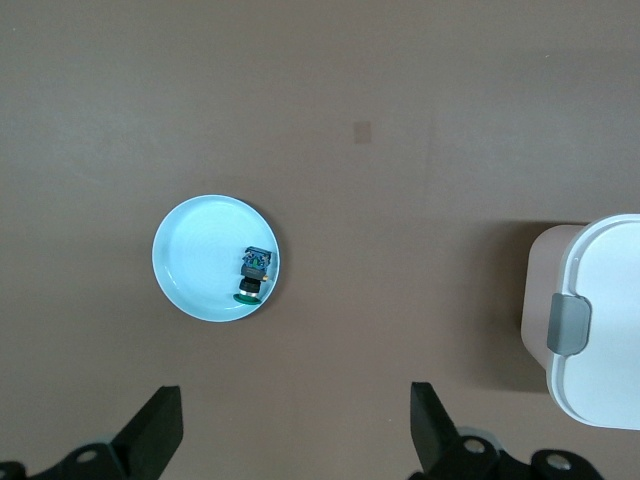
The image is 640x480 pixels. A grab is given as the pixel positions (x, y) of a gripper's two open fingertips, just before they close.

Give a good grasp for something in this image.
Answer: [[237, 265], [282, 233]]

